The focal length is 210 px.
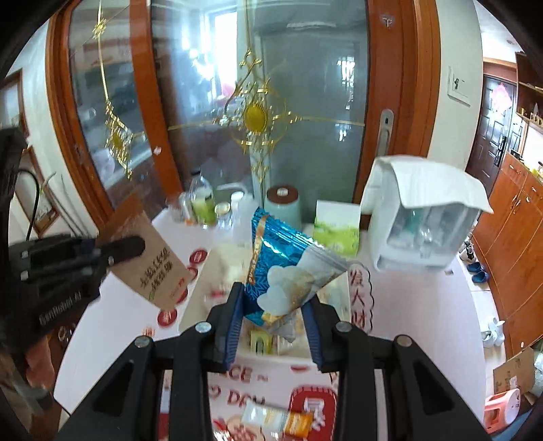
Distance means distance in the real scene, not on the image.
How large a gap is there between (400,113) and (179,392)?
583mm

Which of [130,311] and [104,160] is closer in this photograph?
[130,311]

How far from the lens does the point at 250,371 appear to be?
1.111 feet

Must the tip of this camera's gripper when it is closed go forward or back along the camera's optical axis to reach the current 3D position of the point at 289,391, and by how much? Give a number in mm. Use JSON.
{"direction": "forward", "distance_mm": 175}

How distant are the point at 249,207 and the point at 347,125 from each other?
342mm

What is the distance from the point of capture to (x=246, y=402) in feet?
0.950

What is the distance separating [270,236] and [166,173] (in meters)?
0.698

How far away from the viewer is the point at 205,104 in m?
0.483

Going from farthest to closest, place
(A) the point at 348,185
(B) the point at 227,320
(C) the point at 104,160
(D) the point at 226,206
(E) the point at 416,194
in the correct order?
(C) the point at 104,160 → (D) the point at 226,206 → (A) the point at 348,185 → (E) the point at 416,194 → (B) the point at 227,320

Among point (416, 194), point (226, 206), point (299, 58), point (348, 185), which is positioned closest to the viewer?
point (416, 194)

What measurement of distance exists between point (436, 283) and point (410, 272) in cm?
9.6

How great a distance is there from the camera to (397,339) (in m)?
0.062

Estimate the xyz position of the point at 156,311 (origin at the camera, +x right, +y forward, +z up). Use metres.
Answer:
(-0.289, 0.435, -0.195)

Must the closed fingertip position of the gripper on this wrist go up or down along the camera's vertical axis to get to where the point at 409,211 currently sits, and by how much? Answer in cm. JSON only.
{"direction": "up", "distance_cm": 8.3}

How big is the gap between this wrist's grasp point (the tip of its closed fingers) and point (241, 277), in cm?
39.2

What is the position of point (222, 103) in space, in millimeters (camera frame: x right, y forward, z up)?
(-137, 473, 354)

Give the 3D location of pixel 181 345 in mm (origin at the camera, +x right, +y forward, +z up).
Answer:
(-33, 63, -41)

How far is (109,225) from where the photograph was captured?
0.130m

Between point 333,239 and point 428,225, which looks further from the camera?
point 333,239

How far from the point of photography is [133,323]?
15.93 inches

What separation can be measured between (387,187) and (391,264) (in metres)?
0.196

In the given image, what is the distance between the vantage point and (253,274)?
0.102 m

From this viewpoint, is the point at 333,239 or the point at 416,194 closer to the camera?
the point at 416,194

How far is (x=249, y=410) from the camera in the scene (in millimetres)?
266

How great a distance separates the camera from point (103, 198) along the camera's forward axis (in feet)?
2.933

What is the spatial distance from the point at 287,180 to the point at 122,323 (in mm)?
624

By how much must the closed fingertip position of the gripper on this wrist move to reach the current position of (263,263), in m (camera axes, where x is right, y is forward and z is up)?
(-0.005, -0.032, 0.023)
